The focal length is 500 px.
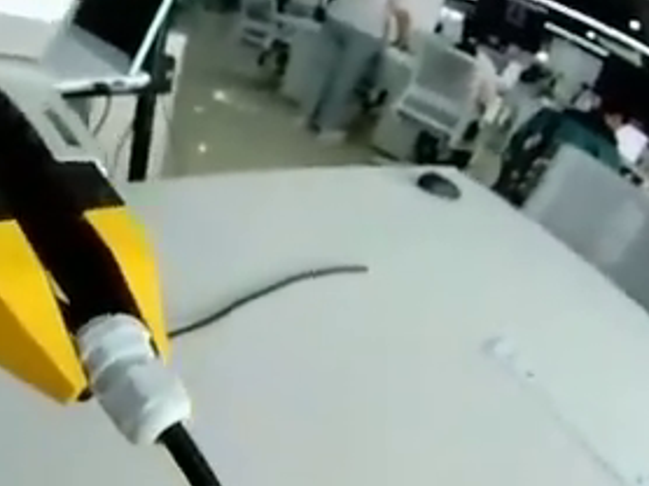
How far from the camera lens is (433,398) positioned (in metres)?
0.46

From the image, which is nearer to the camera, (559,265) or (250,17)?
(559,265)

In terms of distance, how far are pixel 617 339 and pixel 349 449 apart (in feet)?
2.04

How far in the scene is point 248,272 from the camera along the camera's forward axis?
0.54 m

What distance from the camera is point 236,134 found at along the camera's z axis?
10.762ft

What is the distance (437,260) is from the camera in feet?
2.39

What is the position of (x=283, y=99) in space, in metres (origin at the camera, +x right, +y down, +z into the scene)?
(-0.317, -1.260, 4.196)

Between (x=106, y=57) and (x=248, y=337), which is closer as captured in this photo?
(x=248, y=337)

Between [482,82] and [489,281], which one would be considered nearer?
[489,281]

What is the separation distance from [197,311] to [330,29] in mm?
3412

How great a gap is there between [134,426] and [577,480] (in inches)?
19.32

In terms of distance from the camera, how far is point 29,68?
0.15 metres

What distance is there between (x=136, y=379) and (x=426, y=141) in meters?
3.34

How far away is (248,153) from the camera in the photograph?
9.908ft

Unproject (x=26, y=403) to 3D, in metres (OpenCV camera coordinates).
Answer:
(-0.215, 0.114, 0.299)

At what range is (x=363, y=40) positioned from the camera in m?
3.33

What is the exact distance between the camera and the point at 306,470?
0.34 m

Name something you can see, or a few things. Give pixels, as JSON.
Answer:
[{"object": "small ribbed white cable gland", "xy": [127, 377]}]
